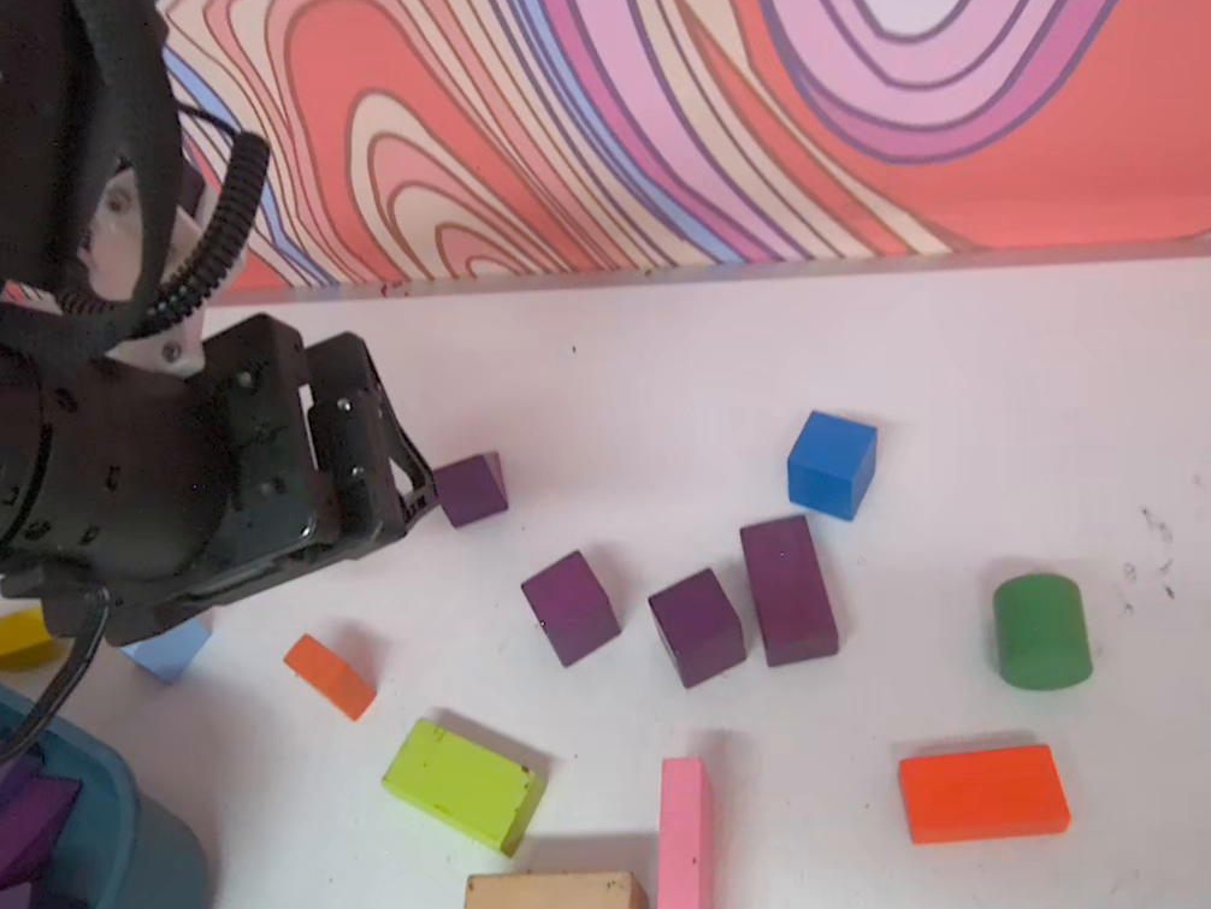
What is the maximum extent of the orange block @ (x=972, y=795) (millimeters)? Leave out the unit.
52

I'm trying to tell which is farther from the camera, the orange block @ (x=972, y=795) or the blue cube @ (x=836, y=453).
blue cube

